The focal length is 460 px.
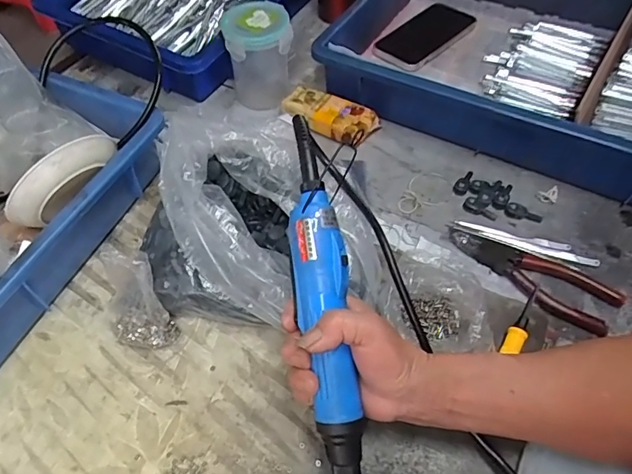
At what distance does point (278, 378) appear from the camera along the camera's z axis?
1.274 feet

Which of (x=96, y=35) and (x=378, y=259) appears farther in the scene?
(x=96, y=35)

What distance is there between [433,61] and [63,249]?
48.4cm

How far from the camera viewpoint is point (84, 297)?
16.92 inches

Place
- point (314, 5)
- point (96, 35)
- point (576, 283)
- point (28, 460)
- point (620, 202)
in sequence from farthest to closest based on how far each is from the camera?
point (314, 5), point (96, 35), point (620, 202), point (576, 283), point (28, 460)

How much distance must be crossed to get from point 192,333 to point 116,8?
0.453 metres

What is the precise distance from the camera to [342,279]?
33.2cm

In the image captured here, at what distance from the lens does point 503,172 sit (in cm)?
50.6

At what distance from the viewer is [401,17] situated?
676 millimetres

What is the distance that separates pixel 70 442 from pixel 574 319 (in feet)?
1.398

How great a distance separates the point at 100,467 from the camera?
13.67 inches

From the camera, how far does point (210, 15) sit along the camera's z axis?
550mm

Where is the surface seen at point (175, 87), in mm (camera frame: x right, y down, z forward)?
(-178, -188, 573)

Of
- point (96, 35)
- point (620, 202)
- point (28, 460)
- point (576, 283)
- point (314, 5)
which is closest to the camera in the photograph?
point (28, 460)

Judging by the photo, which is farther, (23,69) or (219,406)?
(23,69)

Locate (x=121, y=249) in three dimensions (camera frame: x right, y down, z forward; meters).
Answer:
(-0.200, 0.013, 0.461)

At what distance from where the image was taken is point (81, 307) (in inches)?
16.65

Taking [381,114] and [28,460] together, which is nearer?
[28,460]

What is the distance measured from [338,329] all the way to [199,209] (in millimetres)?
161

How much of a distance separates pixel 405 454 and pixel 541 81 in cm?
42.5

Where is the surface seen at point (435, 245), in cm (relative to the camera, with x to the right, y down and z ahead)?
(11.5, 0.8, 45.8)

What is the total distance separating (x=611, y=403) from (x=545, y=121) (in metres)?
0.252

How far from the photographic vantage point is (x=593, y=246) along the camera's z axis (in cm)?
44.9
